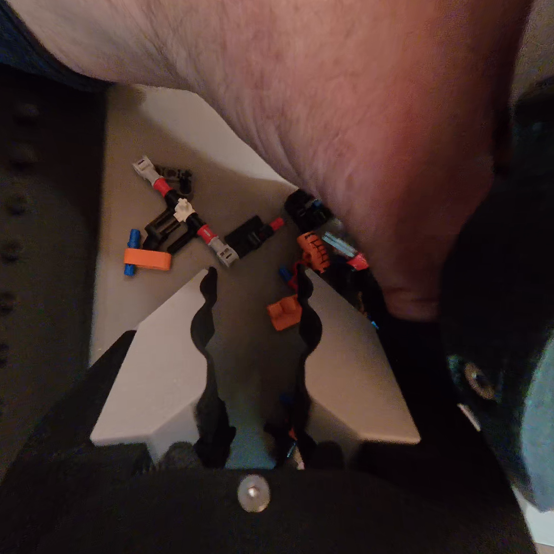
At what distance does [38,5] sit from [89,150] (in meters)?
0.059

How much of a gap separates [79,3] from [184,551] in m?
0.134

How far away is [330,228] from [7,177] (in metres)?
0.161

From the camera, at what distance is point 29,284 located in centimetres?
11.4

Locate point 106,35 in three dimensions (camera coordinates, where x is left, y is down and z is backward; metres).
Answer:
(0.053, -0.073, -0.088)

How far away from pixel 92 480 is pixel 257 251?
127 millimetres

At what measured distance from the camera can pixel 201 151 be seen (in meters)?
0.165

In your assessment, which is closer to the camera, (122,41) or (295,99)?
(295,99)

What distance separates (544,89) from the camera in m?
0.028

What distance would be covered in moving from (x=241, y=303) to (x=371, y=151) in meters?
0.114

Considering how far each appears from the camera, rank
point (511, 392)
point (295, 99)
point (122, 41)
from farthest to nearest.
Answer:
1. point (122, 41)
2. point (295, 99)
3. point (511, 392)

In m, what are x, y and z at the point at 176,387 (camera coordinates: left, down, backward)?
(0.026, 0.029, -0.069)

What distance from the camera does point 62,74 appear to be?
116 millimetres

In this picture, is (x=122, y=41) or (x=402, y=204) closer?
(x=402, y=204)

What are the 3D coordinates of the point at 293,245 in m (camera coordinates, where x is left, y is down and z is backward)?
(-0.009, -0.017, -0.168)

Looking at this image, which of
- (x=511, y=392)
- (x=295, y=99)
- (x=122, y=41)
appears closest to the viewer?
(x=511, y=392)

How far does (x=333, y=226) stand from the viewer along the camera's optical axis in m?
0.176

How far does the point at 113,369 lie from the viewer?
73mm

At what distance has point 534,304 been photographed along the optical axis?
31 mm

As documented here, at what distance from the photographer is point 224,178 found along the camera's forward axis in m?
0.165

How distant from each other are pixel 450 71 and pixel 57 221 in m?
0.148

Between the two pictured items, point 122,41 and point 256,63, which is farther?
point 122,41

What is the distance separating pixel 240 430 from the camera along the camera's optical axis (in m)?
0.141
